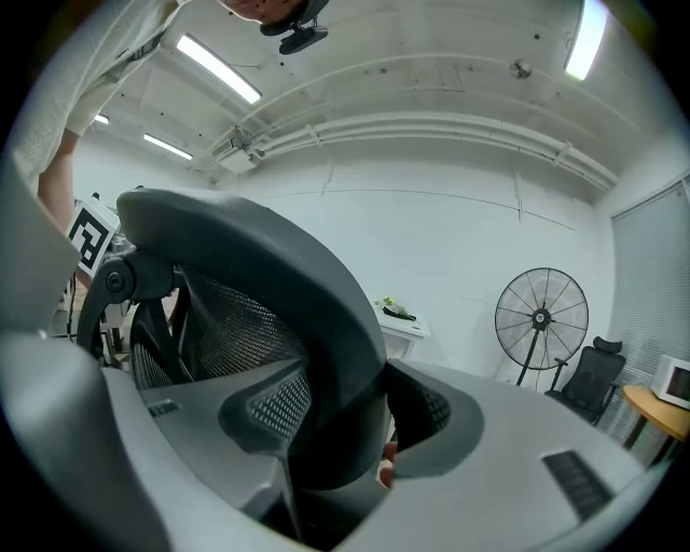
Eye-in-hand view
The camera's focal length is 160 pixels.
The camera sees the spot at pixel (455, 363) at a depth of 1438 millimetres.
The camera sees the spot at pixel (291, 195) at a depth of 2578 millimetres.
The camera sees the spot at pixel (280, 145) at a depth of 2153 millimetres.
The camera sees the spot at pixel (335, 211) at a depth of 2186 millimetres.
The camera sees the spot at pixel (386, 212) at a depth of 1906 millimetres.
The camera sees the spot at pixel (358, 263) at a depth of 1968 millimetres.
